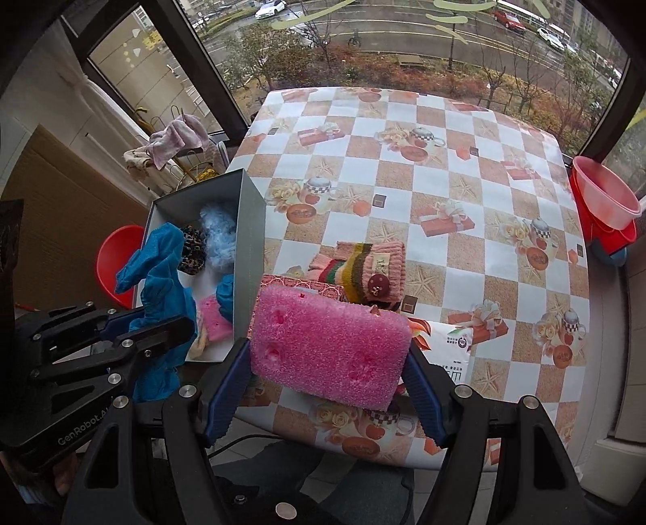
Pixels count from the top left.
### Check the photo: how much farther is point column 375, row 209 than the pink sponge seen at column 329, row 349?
29.0 centimetres

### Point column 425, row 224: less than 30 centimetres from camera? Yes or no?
no

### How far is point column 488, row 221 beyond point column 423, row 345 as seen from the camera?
9.1 centimetres

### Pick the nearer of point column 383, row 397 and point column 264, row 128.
point column 383, row 397

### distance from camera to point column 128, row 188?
102.4 centimetres

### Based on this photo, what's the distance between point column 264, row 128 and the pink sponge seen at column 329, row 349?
57.3 centimetres

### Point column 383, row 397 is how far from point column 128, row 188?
157.1 centimetres

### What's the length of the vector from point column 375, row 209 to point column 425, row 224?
8.5 centimetres

